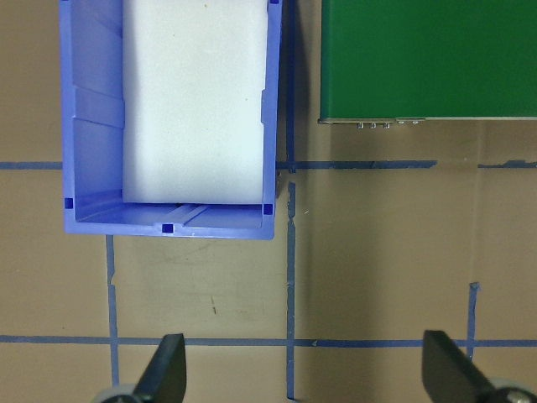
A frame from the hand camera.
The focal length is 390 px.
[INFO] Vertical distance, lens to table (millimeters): 498
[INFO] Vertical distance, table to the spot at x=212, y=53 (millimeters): 31
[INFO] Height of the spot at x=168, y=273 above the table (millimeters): 0
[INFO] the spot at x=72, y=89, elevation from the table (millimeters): 131
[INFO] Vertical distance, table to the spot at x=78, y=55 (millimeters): 119
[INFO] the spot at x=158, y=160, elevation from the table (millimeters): 34
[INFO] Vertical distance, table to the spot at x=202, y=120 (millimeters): 32
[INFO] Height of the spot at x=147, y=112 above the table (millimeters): 33
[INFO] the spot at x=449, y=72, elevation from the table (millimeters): 70
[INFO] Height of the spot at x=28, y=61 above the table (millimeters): 0
